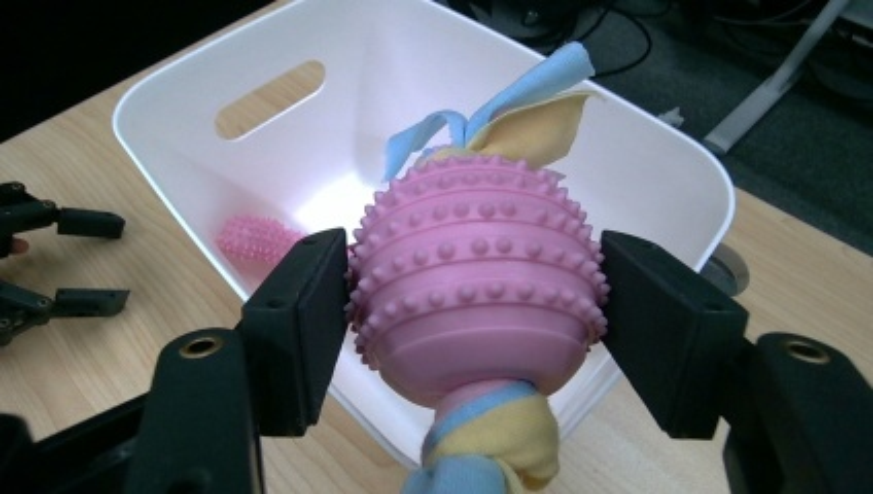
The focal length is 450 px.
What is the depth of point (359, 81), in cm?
32.8
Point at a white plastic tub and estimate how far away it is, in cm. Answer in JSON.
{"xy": [412, 62], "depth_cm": 30.6}
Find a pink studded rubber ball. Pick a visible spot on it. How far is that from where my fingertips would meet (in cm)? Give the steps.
Where the fingertips would meet: at (471, 272), depth ≈ 11.2 cm
Pink studded rubber ball: at (480, 291), depth ≈ 7.6 cm
Ahead = object depth - fingertip depth = 7.6 - 11.2 = -3.6 cm
Right of the fingertips ≈ -0.1 cm
Down from the fingertips ≈ 0.1 cm
Total distance = √(ahead² + right² + down²) = √((-3.6)² + (-0.1)² + 0.1²) = 3.6 cm
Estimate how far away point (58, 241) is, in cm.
36.1
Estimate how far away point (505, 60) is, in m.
0.25
